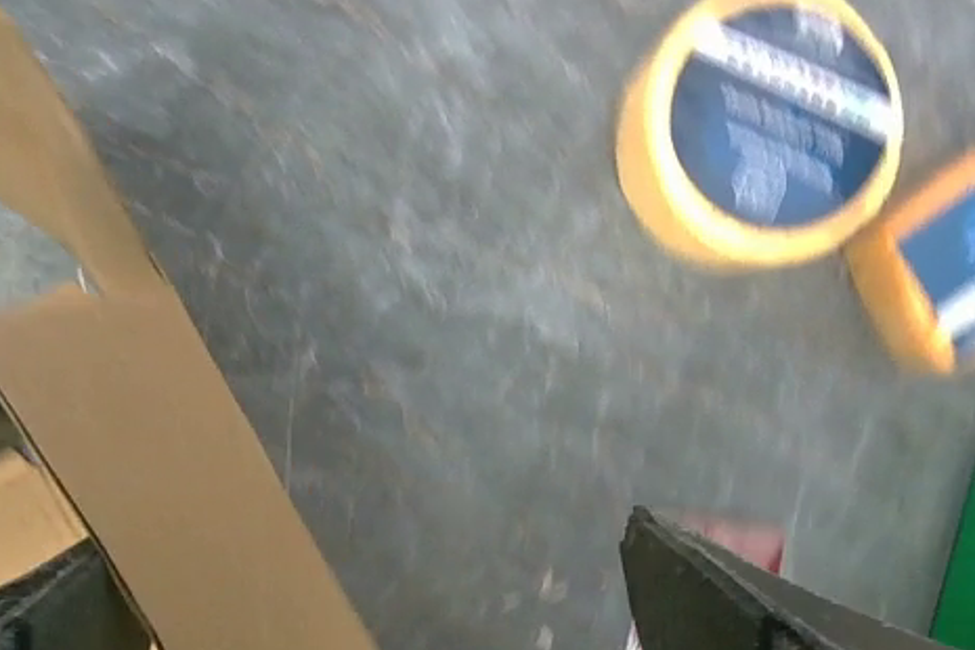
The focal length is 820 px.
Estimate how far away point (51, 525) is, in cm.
33.2
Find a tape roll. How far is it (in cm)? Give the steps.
Pixel: (760, 122)
Edges: (665, 35), (858, 228)
Span in pixels = √((858 − 665)² + (228 − 35)²) = 273 px
Actual span ≈ 11.0 cm
Depth = focal length × actual span / span in pixels = 820 × 11.0 / 273 = 33.0 cm
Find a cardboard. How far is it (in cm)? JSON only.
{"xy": [112, 384], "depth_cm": 14.2}
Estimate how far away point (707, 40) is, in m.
0.319
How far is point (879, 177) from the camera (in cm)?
32.8
